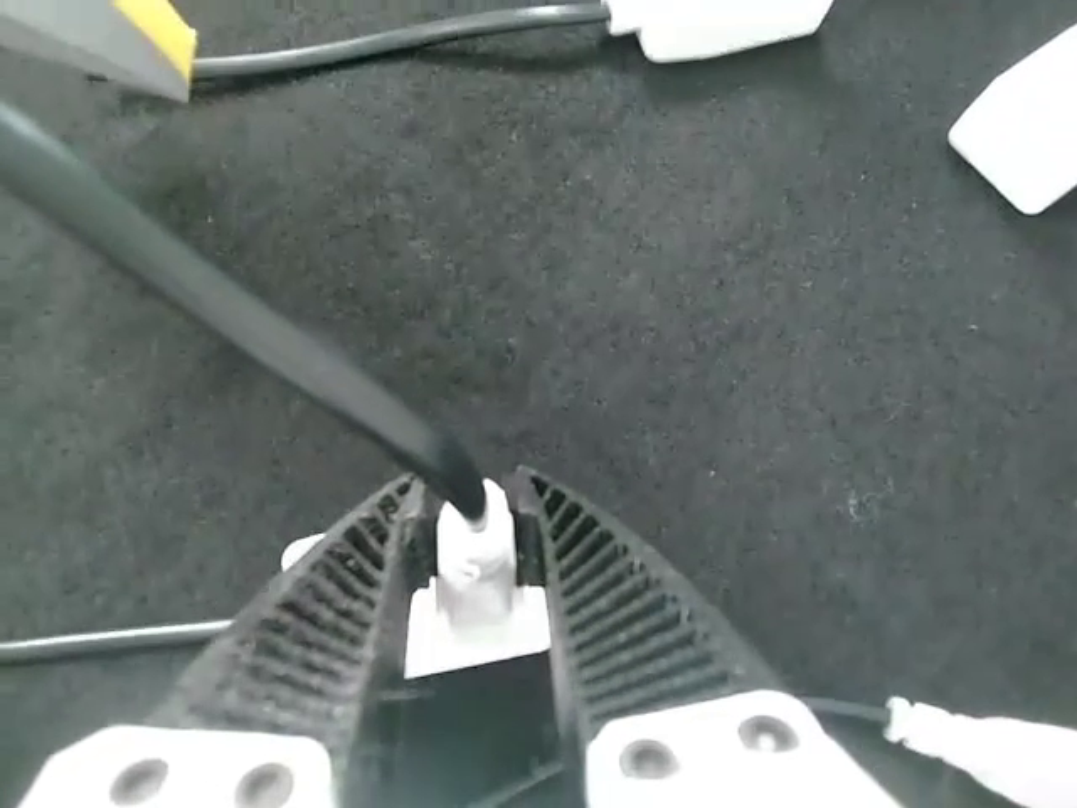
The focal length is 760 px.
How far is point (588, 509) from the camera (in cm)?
11.8
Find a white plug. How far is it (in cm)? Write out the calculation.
Location: (675, 29)
Endpoints: (610, 31), (815, 31)
Size in the image = 815 − 610 = 205 px
Actual size ≈ 5.2 cm
Depth = focal length × actual size ÷ size in the image = 760 × 5.2 ÷ 205 = 19.3 cm
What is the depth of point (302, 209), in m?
0.181
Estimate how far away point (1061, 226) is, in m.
0.182
